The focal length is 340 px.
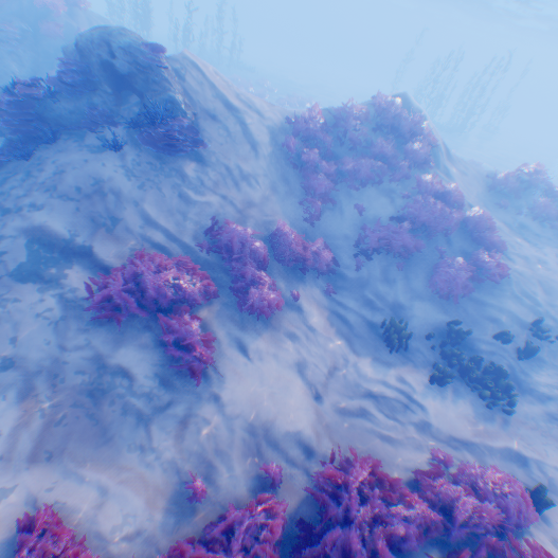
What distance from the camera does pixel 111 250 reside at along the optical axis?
8.15 meters

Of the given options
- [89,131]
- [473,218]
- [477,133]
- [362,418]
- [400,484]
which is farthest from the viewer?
[477,133]

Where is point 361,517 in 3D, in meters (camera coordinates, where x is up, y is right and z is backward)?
(-3.81, 1.34, -5.65)

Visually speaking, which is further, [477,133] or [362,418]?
[477,133]

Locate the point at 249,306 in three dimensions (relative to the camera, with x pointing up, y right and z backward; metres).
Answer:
(-0.65, -0.72, -8.42)

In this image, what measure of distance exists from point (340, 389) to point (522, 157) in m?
39.8

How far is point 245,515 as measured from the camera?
558cm

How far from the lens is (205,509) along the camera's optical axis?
19.2ft

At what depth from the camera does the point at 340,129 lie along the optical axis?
13306mm

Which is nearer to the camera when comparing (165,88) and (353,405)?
(353,405)

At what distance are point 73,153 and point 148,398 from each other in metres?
6.80

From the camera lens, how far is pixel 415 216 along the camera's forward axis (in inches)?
470

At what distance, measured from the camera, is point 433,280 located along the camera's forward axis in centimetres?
1130

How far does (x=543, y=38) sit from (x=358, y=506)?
73.4m

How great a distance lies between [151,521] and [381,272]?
30.5ft

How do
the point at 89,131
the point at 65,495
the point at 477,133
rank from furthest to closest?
the point at 477,133
the point at 89,131
the point at 65,495

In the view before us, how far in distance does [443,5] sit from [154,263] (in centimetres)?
6325

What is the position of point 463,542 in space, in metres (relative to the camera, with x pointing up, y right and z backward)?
(-4.39, 3.09, -5.85)

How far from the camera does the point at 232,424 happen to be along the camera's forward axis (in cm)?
691

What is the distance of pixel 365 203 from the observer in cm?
1254

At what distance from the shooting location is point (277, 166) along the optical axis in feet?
37.9

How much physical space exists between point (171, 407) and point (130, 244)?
3.98 m

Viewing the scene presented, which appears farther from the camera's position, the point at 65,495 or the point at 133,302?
the point at 133,302
